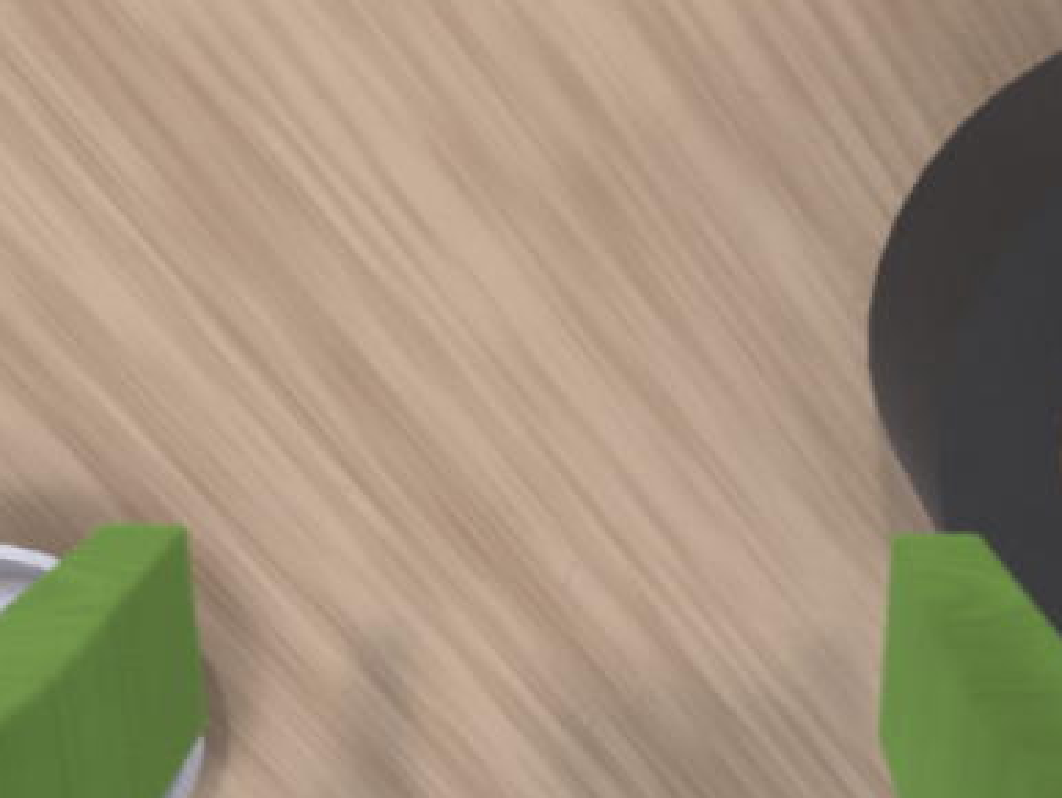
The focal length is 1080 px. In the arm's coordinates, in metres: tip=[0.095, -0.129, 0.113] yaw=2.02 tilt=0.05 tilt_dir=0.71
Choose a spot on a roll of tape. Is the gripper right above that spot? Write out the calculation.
Roll of tape: pixel (1019, 337)
Spot straight below the gripper: (578, 319)
Error right in the picture ≈ 0.065 m
Error up in the picture ≈ 0.014 m
Picture right, in the arm's axes = (cos(yaw), sin(yaw)) = (cos(2.02), sin(2.02)) = (-0.434, 0.901)
Picture up, in the arm's axes = (-sin(yaw), cos(yaw)) = (-0.901, -0.434)
Move = error right × picture right + error up × picture up = 0.065 × (-0.434, 0.901) + 0.014 × (-0.901, -0.434) = (-0.041, 0.052) m
New position = tip + move = (0.095, -0.129) + (-0.041, 0.052) = (0.054, -0.077) m
Distance to move = √((-0.041)² + 0.052²) = 0.066 m
Lined up (within 0.02 m)? 0.066 ≥ 0.02, so no
